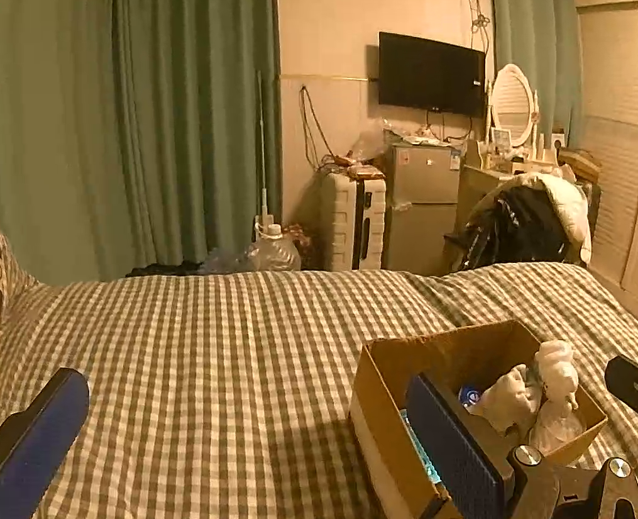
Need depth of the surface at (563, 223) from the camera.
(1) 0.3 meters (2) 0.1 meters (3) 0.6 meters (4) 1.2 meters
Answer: (4) 1.2 meters
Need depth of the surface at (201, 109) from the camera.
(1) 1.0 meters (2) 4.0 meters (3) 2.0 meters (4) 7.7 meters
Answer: (3) 2.0 meters
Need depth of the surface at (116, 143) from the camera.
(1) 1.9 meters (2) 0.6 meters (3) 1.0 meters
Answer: (1) 1.9 meters
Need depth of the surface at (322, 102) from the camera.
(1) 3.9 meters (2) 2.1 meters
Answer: (2) 2.1 meters
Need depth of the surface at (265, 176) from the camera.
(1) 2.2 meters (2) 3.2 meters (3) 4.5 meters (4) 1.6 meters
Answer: (1) 2.2 meters
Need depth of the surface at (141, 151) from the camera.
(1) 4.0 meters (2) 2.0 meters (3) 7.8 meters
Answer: (2) 2.0 meters
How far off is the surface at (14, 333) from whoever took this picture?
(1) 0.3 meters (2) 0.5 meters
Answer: (2) 0.5 meters
